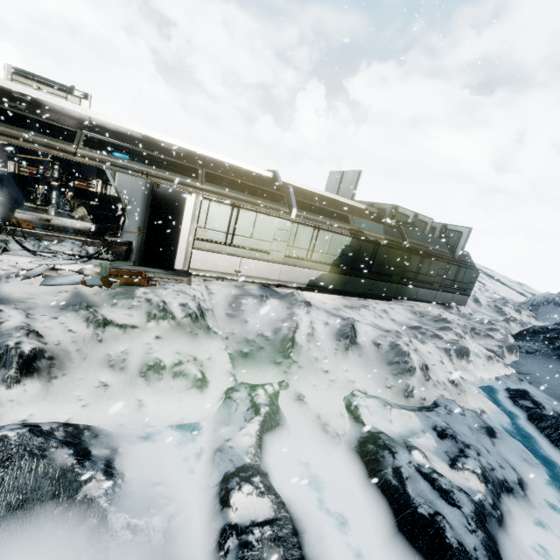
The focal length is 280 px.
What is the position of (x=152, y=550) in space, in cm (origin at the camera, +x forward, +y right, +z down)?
(322, -146, 311)

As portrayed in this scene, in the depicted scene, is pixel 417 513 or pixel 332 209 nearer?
pixel 417 513

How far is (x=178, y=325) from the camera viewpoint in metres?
6.77

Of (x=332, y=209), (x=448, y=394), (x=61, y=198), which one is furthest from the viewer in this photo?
(x=61, y=198)

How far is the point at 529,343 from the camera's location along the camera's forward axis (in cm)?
1505

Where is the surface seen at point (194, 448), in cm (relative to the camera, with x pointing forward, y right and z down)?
(478, -146, 288)

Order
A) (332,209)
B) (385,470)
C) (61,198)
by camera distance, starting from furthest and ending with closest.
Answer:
(61,198), (332,209), (385,470)

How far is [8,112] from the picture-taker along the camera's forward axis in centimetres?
1061

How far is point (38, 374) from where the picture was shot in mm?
4590

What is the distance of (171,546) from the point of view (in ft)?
10.8

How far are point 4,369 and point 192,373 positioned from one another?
2.88m

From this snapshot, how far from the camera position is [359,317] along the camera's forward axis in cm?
1098

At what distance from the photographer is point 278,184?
1270 cm

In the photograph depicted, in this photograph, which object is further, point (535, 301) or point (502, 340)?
point (535, 301)

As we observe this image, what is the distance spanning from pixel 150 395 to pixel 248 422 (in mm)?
1875

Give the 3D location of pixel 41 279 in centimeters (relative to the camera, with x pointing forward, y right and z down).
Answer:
(708, -603, -1)

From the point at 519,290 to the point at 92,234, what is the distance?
166ft

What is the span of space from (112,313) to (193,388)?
2.42 metres

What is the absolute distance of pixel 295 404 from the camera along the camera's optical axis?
615 centimetres

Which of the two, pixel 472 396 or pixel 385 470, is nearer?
pixel 385 470

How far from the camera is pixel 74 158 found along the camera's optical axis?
7887mm

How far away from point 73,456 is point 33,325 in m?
2.68

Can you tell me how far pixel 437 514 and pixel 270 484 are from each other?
248 centimetres
